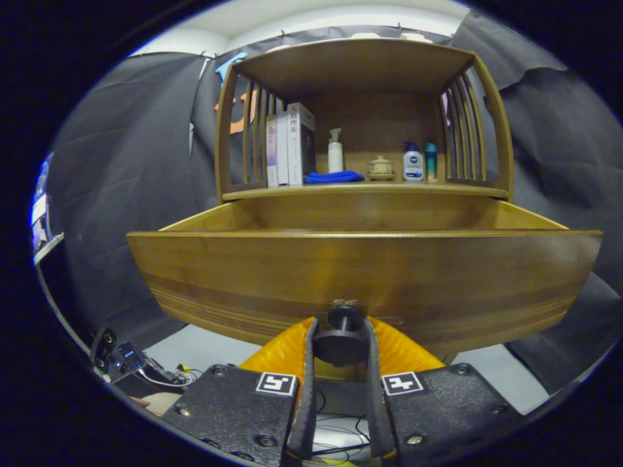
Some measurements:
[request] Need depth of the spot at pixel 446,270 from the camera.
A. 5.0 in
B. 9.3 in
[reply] A
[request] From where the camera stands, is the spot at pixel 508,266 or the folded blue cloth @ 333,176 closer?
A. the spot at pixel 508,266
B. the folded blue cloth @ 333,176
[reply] A
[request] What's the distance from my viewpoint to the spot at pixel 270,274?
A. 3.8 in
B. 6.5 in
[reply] B
